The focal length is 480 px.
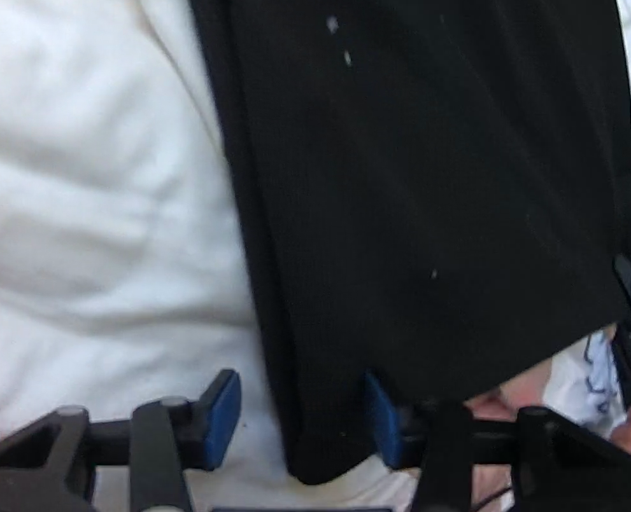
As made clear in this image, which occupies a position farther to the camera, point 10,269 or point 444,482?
point 10,269

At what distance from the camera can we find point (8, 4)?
0.345 ft

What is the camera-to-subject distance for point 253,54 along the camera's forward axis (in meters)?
0.13

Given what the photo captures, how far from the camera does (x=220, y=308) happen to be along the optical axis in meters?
0.14

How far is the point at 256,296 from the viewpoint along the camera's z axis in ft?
0.47

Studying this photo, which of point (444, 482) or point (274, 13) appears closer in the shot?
point (444, 482)

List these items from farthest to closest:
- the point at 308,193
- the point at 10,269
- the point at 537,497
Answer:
the point at 308,193
the point at 10,269
the point at 537,497

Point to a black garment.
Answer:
(402, 108)

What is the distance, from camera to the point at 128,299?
132 mm

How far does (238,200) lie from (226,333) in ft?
0.14

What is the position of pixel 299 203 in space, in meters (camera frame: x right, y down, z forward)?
(-0.005, -0.016, 0.145)

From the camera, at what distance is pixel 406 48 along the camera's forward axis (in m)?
0.17

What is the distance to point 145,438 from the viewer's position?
79 millimetres

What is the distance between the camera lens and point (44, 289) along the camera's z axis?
0.392ft

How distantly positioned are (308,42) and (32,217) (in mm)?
101

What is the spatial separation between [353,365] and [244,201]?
65mm

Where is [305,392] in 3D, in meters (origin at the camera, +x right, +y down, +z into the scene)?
(-0.003, 0.045, 0.150)

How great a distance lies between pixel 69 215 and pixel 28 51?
0.05m
